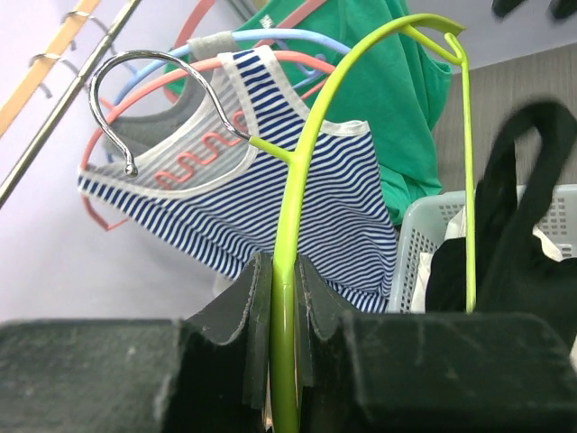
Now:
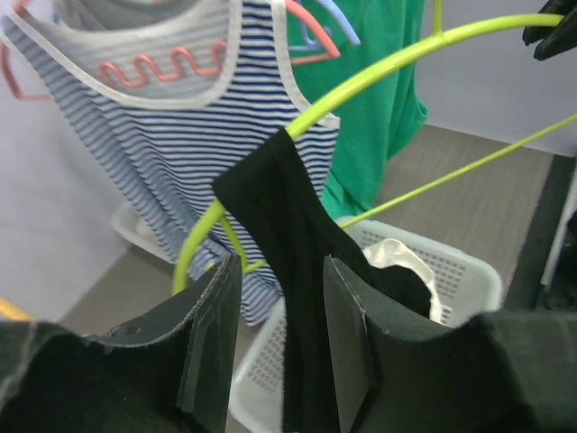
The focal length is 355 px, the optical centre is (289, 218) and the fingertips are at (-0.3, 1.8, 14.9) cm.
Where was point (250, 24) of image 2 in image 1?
[254, 87]
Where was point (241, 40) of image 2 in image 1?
[252, 103]
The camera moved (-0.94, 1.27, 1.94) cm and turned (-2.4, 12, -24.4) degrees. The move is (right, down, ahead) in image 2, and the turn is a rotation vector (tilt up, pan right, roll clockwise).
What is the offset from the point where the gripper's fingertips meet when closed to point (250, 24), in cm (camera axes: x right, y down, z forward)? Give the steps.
In image 1: (254, 87)
Lens distortion: small
Corrected for the turn = (254, 87) rotated by (2.4, -12, 24.4) degrees = (242, 48)
Shift in y = 48 - 24 = 24 px
Pixels from centre = 48 - 218 = -170 px
Depth = (focal length × move down - pixels from centre × move ahead) / shift = (355 × 1.27 - (-170) × 1.94) / 24 = (450.85 - (-329.8)) / 24 = 780.65 / 24 = 32.5 cm
Right of the camera = (x - centre x) × depth / focal length = (250 - 289) × 32.5 / 355 = -3.6 cm
Down from the camera = (y - centre y) × depth / focal length = (24 - 218) × 32.5 / 355 = -17.8 cm
From the fingertips = (right, down, depth) - fingertips = (-3.6, -17.8, 32.5) - (-0.3, 1.8, 14.9) = (-3.3, -19.6, 17.6) cm
Is that point where the fingertips would close? no
